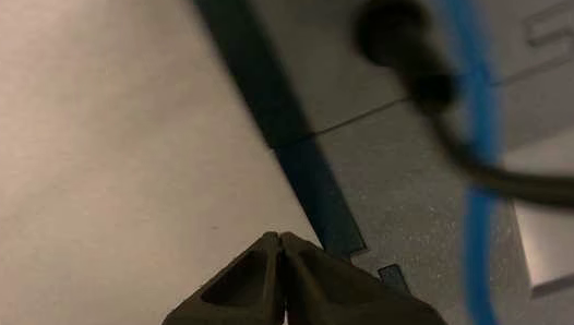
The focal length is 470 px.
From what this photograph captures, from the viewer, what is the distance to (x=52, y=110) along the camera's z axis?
7.13 inches

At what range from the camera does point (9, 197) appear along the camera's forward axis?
20.0cm

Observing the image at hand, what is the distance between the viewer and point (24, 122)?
18.2 cm

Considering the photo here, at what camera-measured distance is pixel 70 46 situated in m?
0.17

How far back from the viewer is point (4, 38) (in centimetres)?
16.5

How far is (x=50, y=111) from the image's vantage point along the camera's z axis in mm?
181

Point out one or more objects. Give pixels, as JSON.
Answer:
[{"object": "box", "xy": [403, 173]}, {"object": "black plug", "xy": [396, 27]}, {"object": "blue wire", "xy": [473, 119]}]

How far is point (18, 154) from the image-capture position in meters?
0.19
